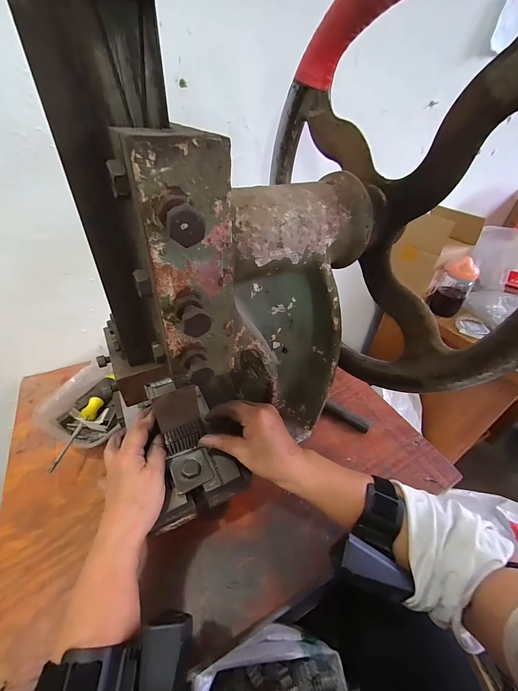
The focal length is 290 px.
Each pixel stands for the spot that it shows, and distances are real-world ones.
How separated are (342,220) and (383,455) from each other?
361mm

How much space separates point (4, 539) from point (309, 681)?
61.9cm

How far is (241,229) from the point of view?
22.8 cm

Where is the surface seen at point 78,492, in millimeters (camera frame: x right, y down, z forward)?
(-239, 195, 378)

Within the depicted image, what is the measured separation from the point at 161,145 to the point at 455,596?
39.3cm

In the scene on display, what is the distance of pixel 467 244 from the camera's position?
30.39 inches

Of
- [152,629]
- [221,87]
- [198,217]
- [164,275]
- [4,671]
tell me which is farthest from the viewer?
[221,87]

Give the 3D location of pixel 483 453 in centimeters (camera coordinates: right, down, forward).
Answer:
(103.0, 49.6, 131.2)

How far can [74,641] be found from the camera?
20.6cm

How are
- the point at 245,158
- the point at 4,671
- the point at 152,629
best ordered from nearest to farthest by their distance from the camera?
1. the point at 152,629
2. the point at 4,671
3. the point at 245,158

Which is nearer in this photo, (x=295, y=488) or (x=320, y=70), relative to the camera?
(x=295, y=488)

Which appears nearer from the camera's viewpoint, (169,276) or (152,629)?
(169,276)

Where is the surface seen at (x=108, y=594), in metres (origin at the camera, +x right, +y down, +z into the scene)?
(-0.119, 0.196, 0.226)

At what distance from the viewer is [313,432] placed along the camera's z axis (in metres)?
0.475

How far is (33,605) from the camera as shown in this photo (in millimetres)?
305

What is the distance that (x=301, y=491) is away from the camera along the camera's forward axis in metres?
0.287

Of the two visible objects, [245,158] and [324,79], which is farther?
[245,158]

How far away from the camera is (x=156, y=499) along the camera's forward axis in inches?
10.86

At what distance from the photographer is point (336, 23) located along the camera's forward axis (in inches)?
11.67

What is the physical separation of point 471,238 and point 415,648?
0.876 m

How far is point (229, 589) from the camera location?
12.58 inches

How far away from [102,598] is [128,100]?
339 mm
